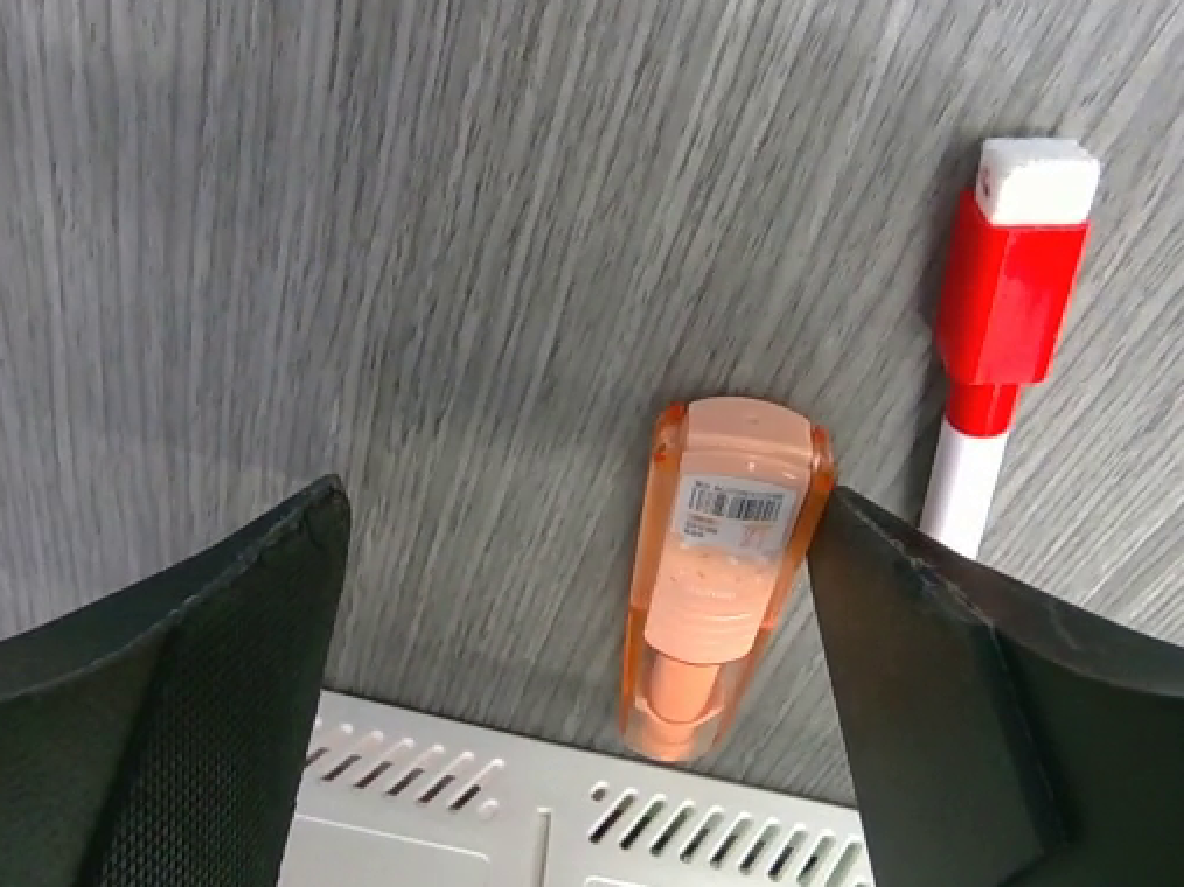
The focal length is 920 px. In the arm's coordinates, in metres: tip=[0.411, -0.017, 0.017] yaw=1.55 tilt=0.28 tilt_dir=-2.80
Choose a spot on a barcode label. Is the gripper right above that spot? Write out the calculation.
Barcode label: at (722, 512)
Where the gripper would land: (588, 482)
Offset right in the image ≈ 0.022 m
Offset up in the image ≈ 0.006 m, after correcting for the viewing angle (in raw pixels, the point is below the landing spot)
Image right, in the arm's axes = (cos(yaw), sin(yaw)) = (cos(1.55), sin(1.55)) = (0.021, 1.000)
Image up, in the arm's axes = (-sin(yaw), cos(yaw)) = (-1.000, 0.021)
Move = offset right × image right + offset up × image up = 0.022 × (0.021, 1.000) + 0.006 × (-1.000, 0.021) = (-0.006, 0.022) m
Goal = tip + move = (0.411, -0.017) + (-0.006, 0.022) = (0.405, 0.005) m
Distance to move = √((-0.006)² + 0.022²) = 0.023 m
Lined up (within 0.02 m)? 0.023 ≥ 0.02, so no
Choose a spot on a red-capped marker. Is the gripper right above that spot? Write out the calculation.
Red-capped marker: at (1021, 220)
Where the gripper would land: (588, 482)
Offset right in the image ≈ 0.054 m
Offset up in the image ≈ 0.054 m
Image right, in the arm's axes = (cos(yaw), sin(yaw)) = (cos(1.55), sin(1.55)) = (0.021, 1.000)
Image up, in the arm's axes = (-sin(yaw), cos(yaw)) = (-1.000, 0.021)
Move = offset right × image right + offset up × image up = 0.054 × (0.021, 1.000) + 0.054 × (-1.000, 0.021) = (-0.053, 0.055) m
Goal = tip + move = (0.411, -0.017) + (-0.053, 0.055) = (0.358, 0.038) m
Distance to move = √((-0.053)² + 0.055²) = 0.076 m
Lined up (within 0.02 m)? 0.076 ≥ 0.02, so no
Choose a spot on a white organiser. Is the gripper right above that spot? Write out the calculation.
White organiser: at (435, 827)
Where the gripper would land: (588, 482)
Offset right in the image ≈ -0.027 m
Offset up in the image ≈ -0.070 m
Image right, in the arm's axes = (cos(yaw), sin(yaw)) = (cos(1.55), sin(1.55)) = (0.021, 1.000)
Image up, in the arm's axes = (-sin(yaw), cos(yaw)) = (-1.000, 0.021)
Move = offset right × image right + offset up × image up = -0.027 × (0.021, 1.000) + (-0.070) × (-1.000, 0.021) = (0.069, -0.028) m
Goal = tip + move = (0.411, -0.017) + (0.069, -0.028) = (0.480, -0.045) m
Distance to move = √(0.069² + (-0.028)²) = 0.074 m
Lined up (within 0.02 m)? 0.074 ≥ 0.02, so no
